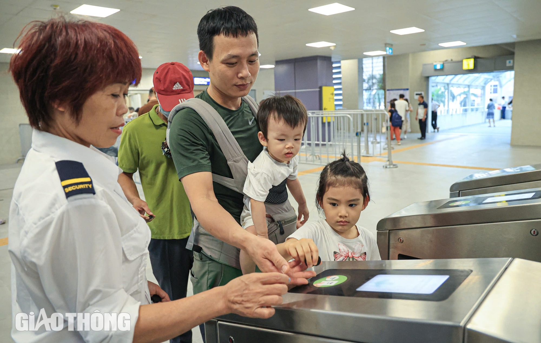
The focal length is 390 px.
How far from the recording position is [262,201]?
4.47 feet

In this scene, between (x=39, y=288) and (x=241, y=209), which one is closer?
(x=39, y=288)

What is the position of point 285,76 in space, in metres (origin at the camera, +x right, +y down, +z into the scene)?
(0.52, -3.25, 13.30)

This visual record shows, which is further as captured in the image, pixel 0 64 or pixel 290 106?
pixel 0 64

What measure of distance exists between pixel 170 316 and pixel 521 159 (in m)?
9.22

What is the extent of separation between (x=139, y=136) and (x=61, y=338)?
134 cm

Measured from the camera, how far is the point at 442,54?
15523 millimetres

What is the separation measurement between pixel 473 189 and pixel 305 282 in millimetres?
1890

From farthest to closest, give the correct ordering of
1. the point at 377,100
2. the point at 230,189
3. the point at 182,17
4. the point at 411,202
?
the point at 377,100
the point at 182,17
the point at 411,202
the point at 230,189

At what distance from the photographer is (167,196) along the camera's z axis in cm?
202

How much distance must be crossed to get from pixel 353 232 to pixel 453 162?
24.5 feet

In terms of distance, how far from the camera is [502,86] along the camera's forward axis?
918 inches

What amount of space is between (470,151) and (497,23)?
9.88 feet

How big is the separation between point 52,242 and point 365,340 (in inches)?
25.3

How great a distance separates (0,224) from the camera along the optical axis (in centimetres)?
487

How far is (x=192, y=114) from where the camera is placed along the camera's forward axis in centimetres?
130

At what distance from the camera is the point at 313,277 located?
112 cm

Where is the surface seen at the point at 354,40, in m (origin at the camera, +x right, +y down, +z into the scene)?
(2.13, -3.34, 9.88)

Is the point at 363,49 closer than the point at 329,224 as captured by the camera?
No

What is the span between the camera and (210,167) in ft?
4.13

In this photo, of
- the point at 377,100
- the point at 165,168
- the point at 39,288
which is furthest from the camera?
the point at 377,100

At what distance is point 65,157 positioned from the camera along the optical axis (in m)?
0.79

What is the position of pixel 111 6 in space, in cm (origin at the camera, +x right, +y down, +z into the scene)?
(-237, -247, 581)
